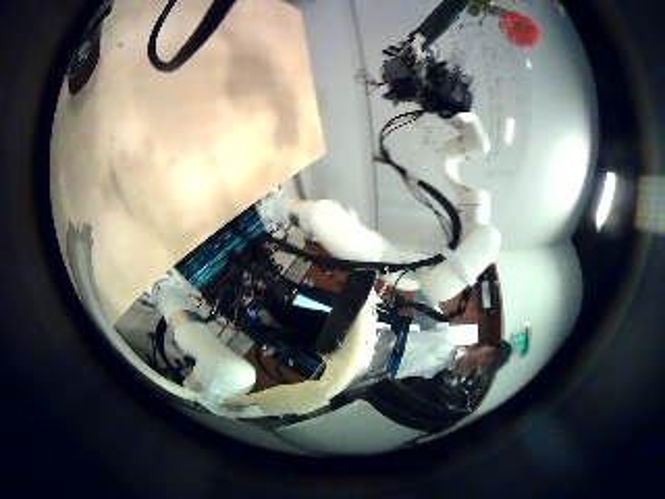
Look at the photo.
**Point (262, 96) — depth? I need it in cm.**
The depth of point (262, 96) is 45.5 centimeters.

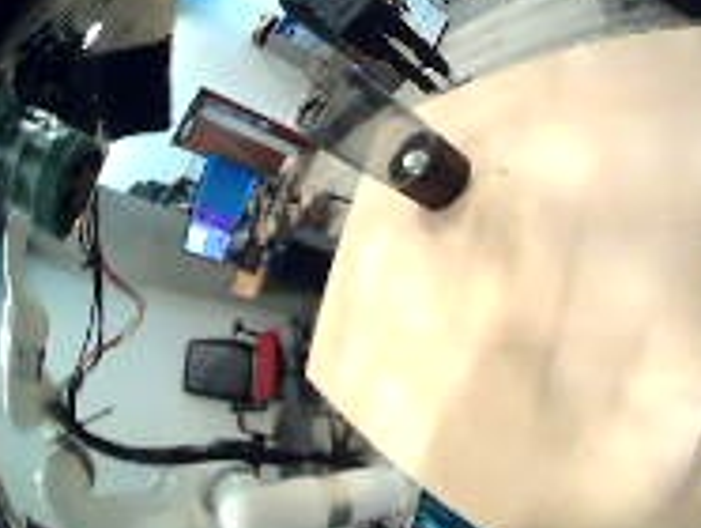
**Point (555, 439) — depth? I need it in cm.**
The depth of point (555, 439) is 20.7 centimeters.

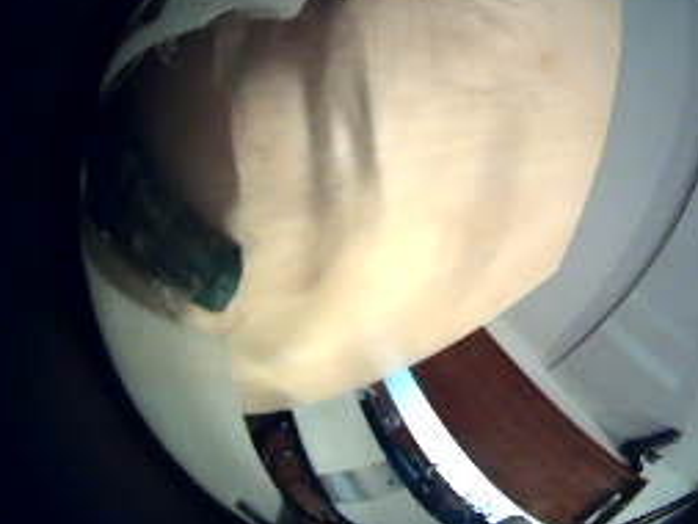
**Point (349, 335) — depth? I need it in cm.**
The depth of point (349, 335) is 13.9 centimeters.

